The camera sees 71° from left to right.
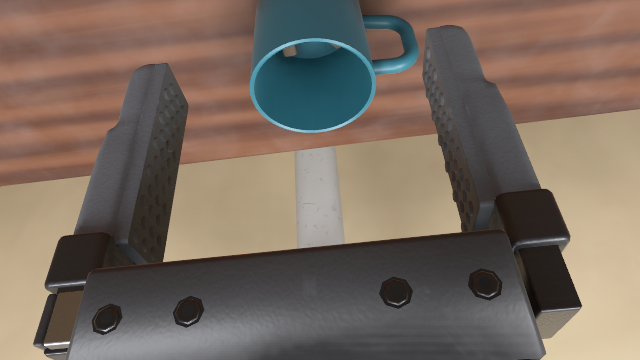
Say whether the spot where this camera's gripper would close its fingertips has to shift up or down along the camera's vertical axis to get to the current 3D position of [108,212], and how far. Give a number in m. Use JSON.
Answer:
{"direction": "down", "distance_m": 0.038}

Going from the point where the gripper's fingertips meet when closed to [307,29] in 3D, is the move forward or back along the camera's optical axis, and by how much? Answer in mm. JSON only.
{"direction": "forward", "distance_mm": 165}

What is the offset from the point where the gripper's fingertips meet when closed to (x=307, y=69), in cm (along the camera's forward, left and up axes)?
(26.9, 0.5, 6.6)

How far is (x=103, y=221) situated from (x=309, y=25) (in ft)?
0.761

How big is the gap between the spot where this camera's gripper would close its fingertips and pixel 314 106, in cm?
24.6

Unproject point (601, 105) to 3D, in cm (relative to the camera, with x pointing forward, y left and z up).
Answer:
(48.4, -30.2, 8.0)

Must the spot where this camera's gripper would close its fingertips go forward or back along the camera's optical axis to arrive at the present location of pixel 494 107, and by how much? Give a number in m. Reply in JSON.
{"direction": "back", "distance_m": 0.029}

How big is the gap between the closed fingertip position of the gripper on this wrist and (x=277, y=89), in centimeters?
24.5

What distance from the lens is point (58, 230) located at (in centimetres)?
137.0

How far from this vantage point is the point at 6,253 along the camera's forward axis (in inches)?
52.93

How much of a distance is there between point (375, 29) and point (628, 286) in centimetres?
104.2

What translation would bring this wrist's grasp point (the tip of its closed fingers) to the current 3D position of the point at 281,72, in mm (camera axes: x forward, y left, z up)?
(255, 27, 60)

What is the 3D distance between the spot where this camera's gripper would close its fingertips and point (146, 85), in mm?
41

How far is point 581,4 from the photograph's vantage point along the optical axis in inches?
14.98

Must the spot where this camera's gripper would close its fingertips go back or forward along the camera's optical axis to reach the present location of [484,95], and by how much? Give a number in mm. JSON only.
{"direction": "back", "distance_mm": 26}

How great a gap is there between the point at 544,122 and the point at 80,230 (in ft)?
4.909

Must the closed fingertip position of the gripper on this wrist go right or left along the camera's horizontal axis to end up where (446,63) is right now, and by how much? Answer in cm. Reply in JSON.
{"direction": "right", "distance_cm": 3.6}

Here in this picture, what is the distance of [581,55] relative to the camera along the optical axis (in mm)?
426

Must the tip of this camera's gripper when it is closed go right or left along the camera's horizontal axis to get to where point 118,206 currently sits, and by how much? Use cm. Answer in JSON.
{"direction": "left", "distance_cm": 3.6}

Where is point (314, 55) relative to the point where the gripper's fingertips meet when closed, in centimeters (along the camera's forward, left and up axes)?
(27.4, -0.1, 8.0)
